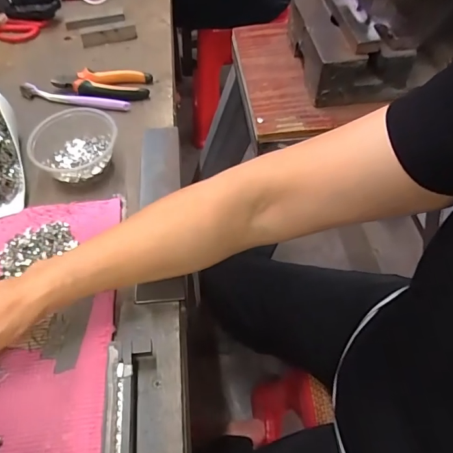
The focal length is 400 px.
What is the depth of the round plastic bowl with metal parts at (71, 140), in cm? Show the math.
Edge pixels: (26, 145), (114, 145)
Physical size parallel to the image plane ≈ 11.2 cm
Size in the image = 114 - 26 = 88 px
Depth = focal length * physical size / size in the image = 400 * 11.2 / 88 = 50.9 cm
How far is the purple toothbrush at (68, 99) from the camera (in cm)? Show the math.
Edge pixels: (20, 89), (129, 110)
Physical size parallel to the image plane ≈ 16.7 cm
Size in the image = sqrt((129 - 20)^2 + (110 - 89)^2) = 111 px
Depth = focal length * physical size / size in the image = 400 * 16.7 / 111 = 60.2 cm
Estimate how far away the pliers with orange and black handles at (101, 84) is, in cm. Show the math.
Edge pixels: (51, 80), (152, 84)
Physical size parallel to the image plane ≈ 15.4 cm
Size in the image = sqrt((152 - 51)^2 + (84 - 80)^2) = 101 px
Depth = focal length * physical size / size in the image = 400 * 15.4 / 101 = 61.0 cm
